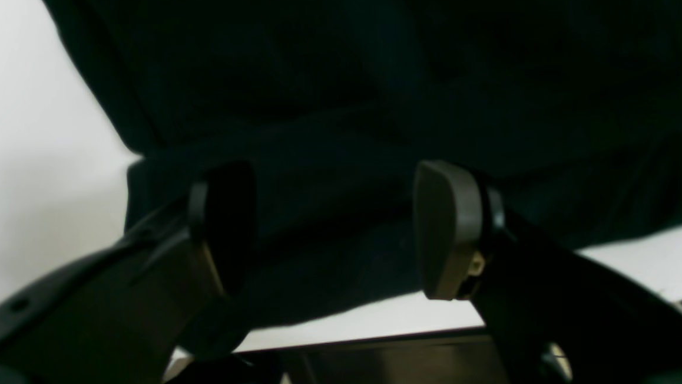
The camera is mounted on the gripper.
The t-shirt at [337, 105] appears at a camera distance of 157 mm.
From the lens, the spot at [142, 367] is about 68 mm away.
From where the picture was taken, the spot at [48, 28] is about 164 mm away.
